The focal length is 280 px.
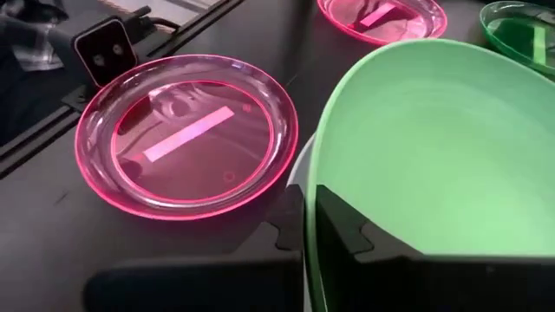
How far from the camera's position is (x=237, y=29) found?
0.311 meters

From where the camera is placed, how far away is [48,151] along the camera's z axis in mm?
198

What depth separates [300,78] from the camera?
0.882 feet

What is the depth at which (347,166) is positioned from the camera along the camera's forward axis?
14.0 cm

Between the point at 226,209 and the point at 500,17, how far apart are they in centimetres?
44.9

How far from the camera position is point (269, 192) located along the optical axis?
0.192 m

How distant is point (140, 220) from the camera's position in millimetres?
174

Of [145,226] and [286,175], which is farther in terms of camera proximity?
[286,175]

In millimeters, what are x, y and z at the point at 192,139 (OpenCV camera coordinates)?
(-64, -12, 212)

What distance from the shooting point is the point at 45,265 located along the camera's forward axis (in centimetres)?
15.5

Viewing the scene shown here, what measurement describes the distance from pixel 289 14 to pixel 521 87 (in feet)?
0.848

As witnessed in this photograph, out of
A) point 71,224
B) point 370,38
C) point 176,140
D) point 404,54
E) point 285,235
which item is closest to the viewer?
point 285,235

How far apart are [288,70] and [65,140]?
19.4 cm

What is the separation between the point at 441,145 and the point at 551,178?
0.211 feet

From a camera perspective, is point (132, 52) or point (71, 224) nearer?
point (71, 224)

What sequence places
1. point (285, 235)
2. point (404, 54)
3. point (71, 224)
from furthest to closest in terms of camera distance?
1. point (71, 224)
2. point (404, 54)
3. point (285, 235)

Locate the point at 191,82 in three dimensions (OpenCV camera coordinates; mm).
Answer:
(-76, -65, 247)

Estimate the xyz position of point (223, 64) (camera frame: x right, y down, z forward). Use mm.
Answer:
(-48, -82, 251)

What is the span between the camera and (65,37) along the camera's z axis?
18.9 centimetres

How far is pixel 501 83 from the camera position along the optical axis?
0.162m

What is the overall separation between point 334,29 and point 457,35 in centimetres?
15.6

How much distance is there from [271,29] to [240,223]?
23.2cm
